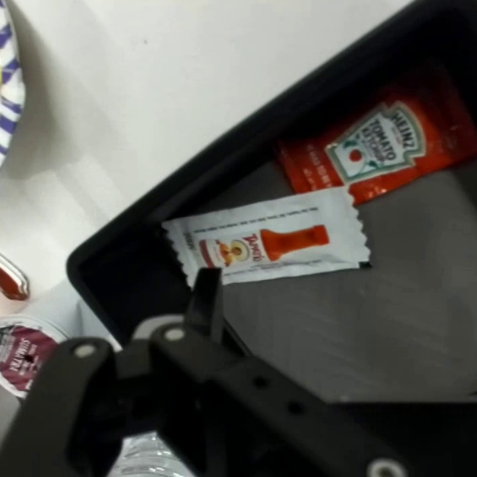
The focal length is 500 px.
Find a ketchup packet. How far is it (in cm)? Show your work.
Position in the image: (406, 135)
Edge pixels: (294, 188), (463, 103)
Size in pixels = sqrt((463 - 294)^2 + (188 - 103)^2) = 189 px
Physical size ≈ 6.9 cm
Depth = focal length * physical size / size in pixels = 500 * 6.9 / 189 = 18.3 cm
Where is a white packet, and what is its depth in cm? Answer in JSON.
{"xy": [288, 237], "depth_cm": 21.1}
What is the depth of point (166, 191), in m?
0.18
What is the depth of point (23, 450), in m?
0.08
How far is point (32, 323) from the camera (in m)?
0.22
